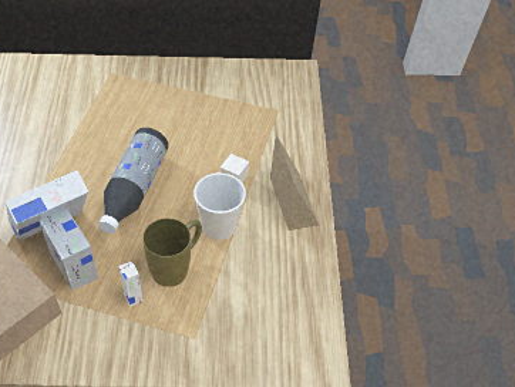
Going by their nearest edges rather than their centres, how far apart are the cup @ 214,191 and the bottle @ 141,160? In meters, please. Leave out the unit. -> 0.10
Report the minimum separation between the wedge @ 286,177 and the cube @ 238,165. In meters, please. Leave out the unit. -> 0.04
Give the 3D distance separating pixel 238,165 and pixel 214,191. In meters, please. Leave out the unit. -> 0.09
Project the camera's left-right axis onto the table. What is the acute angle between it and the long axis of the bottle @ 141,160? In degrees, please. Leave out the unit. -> 75
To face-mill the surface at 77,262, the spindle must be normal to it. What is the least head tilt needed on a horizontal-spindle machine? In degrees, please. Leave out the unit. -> 0
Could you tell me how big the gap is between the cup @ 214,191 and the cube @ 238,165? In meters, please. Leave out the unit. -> 0.06
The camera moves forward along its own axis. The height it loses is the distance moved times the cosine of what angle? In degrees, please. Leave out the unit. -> 40
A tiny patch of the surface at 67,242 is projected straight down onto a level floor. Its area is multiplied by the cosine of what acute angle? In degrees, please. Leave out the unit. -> 0
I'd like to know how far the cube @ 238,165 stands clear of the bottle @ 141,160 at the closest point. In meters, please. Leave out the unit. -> 0.11
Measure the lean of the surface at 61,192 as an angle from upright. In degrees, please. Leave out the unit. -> 61
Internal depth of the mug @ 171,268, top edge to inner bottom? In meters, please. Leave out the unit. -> 0.09
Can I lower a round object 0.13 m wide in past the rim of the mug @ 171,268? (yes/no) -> No.
